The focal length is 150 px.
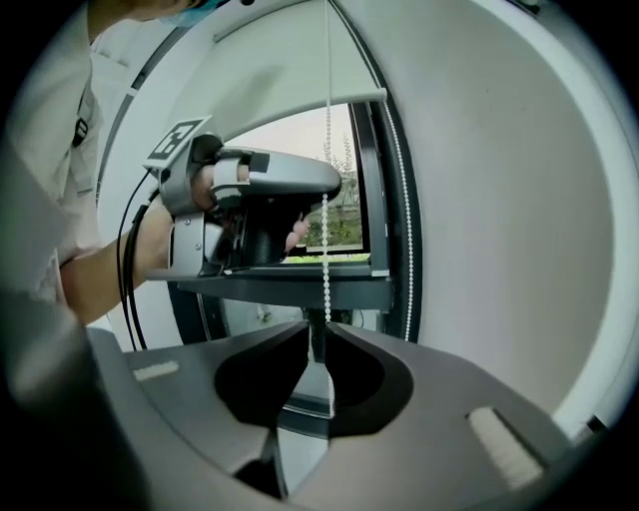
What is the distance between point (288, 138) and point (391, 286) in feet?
1.979

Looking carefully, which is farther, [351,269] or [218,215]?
[351,269]

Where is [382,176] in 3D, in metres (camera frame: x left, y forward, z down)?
(-0.120, 0.263, -0.147)

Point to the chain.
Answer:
[324, 250]

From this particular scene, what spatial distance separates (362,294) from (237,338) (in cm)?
26.1

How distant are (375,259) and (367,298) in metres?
0.082

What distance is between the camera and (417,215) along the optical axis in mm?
212

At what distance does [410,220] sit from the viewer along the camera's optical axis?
21.6cm

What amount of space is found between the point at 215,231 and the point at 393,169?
10.39 inches

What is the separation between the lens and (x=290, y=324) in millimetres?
97

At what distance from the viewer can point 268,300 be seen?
346 mm

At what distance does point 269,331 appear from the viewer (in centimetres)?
8.3

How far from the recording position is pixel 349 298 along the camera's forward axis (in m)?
0.298

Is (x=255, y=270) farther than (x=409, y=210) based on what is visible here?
Yes

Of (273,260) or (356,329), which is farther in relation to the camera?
(273,260)

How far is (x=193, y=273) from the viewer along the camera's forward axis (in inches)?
3.70

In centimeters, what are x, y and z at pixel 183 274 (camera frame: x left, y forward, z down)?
(10.7, 9.3, 1.8)

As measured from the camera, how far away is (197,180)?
96 millimetres
